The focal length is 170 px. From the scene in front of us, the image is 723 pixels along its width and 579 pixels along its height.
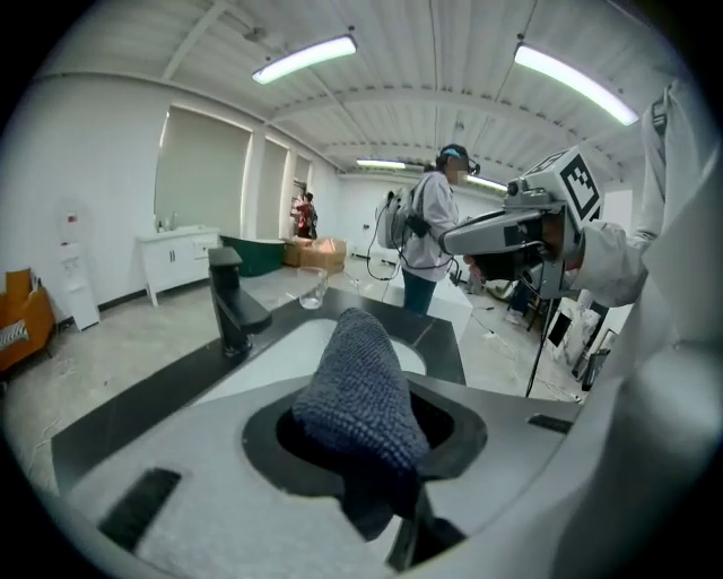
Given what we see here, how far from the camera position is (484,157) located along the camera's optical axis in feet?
7.768

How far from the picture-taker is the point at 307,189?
381.9 centimetres

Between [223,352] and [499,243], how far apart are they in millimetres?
428

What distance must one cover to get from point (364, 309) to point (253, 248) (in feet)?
8.331

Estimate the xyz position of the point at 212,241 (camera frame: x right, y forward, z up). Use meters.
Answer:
(-1.958, 1.819, 0.644)

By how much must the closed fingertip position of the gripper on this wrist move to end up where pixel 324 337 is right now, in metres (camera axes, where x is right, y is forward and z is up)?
(-0.099, 0.318, -0.071)

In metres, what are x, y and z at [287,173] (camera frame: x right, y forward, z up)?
(-1.561, 3.111, 2.510)

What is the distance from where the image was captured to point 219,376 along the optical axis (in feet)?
0.665

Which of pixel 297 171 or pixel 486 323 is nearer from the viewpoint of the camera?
pixel 486 323

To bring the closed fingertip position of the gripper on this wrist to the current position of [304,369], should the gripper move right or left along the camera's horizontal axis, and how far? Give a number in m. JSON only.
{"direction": "left", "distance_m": 0.132}

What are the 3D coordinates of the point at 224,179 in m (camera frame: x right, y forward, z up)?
(-2.178, 2.024, 1.777)

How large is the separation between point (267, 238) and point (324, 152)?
2.435m

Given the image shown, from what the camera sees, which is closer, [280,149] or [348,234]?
[280,149]

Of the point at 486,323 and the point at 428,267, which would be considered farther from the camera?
the point at 486,323

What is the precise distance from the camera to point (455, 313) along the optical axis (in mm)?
1259

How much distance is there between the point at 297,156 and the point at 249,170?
1363 millimetres

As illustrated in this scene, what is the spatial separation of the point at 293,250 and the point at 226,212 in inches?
55.16

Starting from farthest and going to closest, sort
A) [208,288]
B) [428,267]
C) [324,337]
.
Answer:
[208,288]
[428,267]
[324,337]

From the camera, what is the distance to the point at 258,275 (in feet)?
8.628

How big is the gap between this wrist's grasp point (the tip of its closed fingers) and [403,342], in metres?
0.295

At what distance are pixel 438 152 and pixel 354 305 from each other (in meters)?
3.883

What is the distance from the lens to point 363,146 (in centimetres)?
308.3

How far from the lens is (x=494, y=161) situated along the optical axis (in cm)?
233.0

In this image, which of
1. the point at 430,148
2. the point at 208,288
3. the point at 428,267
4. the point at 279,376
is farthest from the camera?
the point at 430,148

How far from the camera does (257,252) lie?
2.424m

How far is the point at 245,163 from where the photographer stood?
224.8cm

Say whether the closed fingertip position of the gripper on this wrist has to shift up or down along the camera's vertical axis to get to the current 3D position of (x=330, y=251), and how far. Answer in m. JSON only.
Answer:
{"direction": "up", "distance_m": 0.768}
